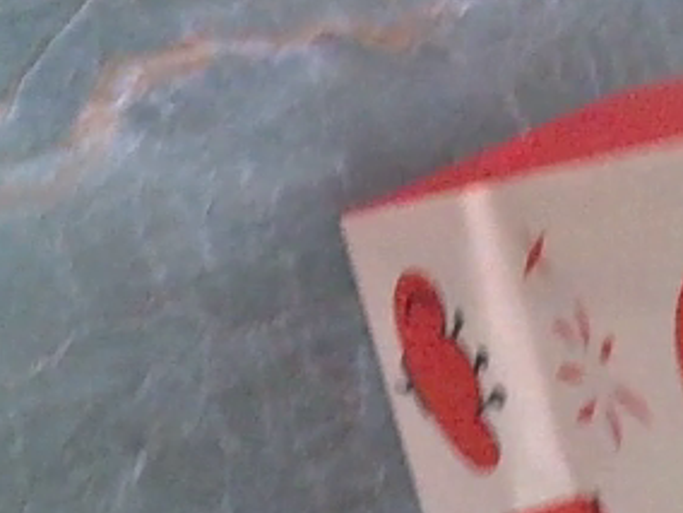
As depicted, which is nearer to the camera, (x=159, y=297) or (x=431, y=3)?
(x=159, y=297)

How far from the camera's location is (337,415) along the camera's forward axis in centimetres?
19.0

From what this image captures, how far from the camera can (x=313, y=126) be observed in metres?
0.191

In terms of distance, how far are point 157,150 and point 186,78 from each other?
15mm

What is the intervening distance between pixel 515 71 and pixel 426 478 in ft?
0.299

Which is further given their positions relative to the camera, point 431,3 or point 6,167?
point 431,3

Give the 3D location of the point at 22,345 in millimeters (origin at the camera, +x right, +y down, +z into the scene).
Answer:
(-55, 16, 166)

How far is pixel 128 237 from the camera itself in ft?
0.573

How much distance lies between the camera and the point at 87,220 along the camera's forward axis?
17.2 centimetres

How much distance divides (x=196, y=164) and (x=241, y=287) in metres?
0.024

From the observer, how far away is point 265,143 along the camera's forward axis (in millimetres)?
186

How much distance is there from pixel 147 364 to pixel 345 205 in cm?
5.0

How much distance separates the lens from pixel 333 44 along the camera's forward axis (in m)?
0.193

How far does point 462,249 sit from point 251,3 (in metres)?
0.070

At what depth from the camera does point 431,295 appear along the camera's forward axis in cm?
16.1

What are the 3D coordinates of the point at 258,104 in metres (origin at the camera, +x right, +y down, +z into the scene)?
(-0.016, -0.029, 0.186)

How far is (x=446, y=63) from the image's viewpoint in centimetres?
20.4

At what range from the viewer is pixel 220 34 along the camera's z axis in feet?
0.603

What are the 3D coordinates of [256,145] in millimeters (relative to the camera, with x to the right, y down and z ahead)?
(-16, -21, 186)

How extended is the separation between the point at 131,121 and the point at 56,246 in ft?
0.086
